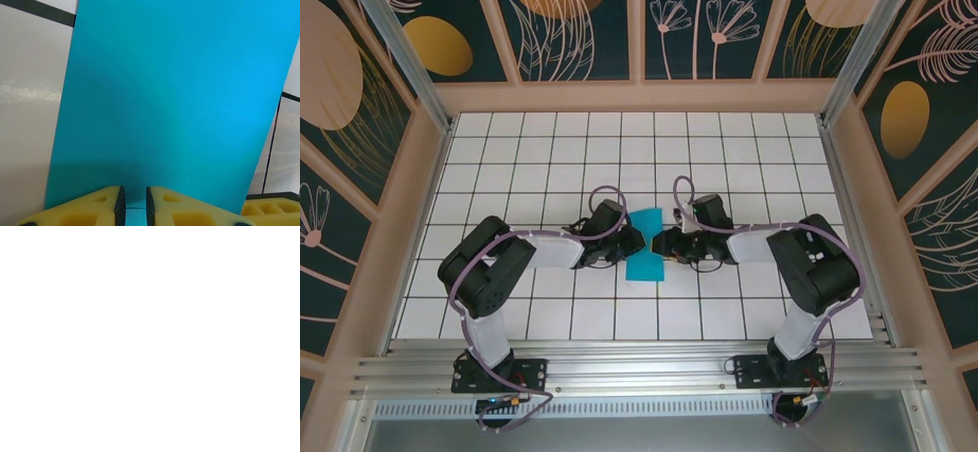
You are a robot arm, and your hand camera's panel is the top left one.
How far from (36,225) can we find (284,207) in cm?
13.6

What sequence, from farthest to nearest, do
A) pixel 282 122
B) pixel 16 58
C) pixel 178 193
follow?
1. pixel 282 122
2. pixel 178 193
3. pixel 16 58

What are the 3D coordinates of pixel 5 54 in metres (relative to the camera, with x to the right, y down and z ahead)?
(-0.039, -0.016, 0.061)

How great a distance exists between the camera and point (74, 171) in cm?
7.9

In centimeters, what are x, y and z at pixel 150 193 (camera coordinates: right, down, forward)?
(0.0, 2.8, 8.4)

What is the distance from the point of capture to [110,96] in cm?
8.4

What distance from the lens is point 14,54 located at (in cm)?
6.2

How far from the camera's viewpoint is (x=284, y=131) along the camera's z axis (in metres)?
0.210

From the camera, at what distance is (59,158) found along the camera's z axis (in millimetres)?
75

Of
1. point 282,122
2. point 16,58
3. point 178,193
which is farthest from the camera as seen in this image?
point 282,122

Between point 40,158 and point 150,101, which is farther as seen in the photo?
point 150,101

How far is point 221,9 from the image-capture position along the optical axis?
0.110 m

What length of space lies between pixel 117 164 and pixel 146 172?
15 millimetres

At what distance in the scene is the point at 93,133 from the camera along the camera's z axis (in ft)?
0.268

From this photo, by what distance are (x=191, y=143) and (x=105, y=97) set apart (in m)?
0.051

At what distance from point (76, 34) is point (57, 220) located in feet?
0.181

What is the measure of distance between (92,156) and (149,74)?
0.038 m

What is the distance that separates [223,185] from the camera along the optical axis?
5.28 inches

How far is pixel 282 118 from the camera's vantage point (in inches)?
7.92

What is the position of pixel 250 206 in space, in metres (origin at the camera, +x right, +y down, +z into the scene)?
(0.057, 0.053, 0.140)

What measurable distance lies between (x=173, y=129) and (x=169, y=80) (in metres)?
0.021

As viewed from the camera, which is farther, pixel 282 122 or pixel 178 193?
pixel 282 122

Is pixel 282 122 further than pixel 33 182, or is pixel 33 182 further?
pixel 282 122
